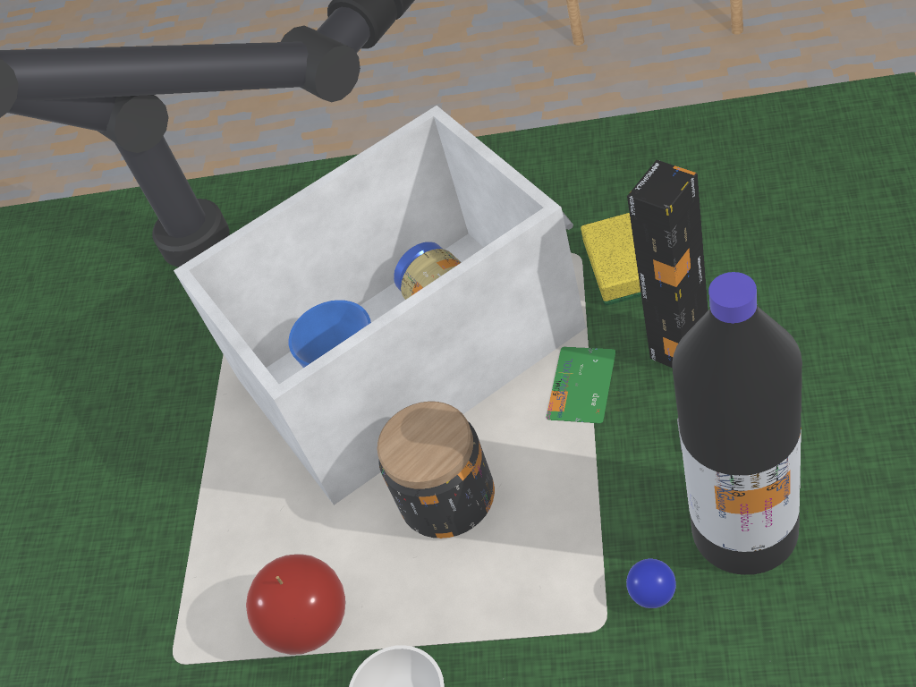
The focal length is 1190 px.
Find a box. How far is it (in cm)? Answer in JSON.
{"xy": [668, 255], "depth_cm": 99.0}
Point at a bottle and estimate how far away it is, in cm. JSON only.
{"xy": [740, 429], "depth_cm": 81.4}
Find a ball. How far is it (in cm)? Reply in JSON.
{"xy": [650, 583], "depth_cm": 95.0}
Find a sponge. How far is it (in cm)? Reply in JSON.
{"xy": [613, 258], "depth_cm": 118.2}
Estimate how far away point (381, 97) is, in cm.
295.8
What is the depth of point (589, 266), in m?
1.221
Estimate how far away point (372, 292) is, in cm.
125.0
